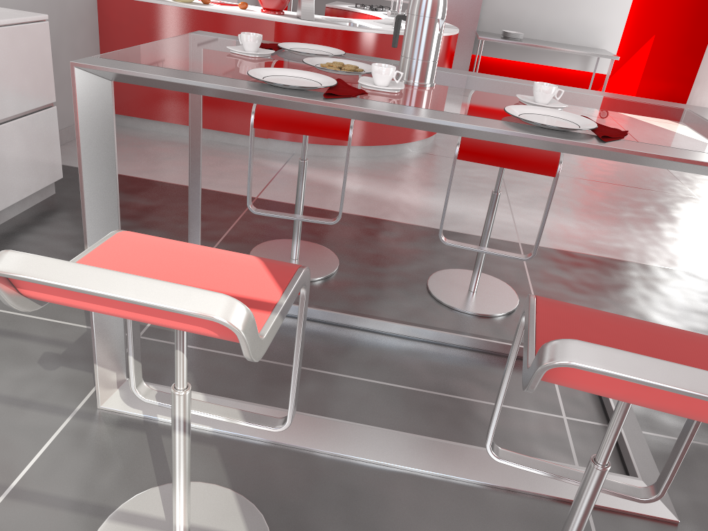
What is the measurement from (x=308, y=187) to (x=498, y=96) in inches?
86.3

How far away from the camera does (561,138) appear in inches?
51.5

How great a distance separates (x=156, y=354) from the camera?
2.10 meters

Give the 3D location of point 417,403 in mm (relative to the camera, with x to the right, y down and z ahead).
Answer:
(210, 458, 2037)

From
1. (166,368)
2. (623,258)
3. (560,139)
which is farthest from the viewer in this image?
(623,258)

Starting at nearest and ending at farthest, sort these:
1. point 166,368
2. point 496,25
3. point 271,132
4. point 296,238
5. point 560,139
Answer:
point 560,139, point 166,368, point 296,238, point 271,132, point 496,25

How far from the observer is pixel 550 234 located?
3.56 m

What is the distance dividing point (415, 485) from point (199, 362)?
838 millimetres

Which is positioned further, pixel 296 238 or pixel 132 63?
pixel 296 238

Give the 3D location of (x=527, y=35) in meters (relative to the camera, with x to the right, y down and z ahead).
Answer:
(2.11, -2.79, 7.43)

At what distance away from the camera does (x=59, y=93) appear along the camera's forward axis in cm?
380

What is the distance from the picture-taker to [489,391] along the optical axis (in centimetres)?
214

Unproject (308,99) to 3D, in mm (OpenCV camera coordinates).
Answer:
(-101, -363, 1344)

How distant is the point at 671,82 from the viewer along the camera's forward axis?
7708 mm

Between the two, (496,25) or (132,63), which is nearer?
(132,63)

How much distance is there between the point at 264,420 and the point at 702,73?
7.97m

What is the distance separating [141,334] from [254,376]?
46 centimetres

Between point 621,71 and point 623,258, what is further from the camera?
point 621,71

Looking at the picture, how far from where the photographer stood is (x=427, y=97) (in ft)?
5.01

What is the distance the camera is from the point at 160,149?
4.05 meters

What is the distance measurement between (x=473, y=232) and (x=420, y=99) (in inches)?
79.9

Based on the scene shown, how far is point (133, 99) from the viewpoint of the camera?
429 centimetres

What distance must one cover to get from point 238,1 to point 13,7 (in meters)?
3.90
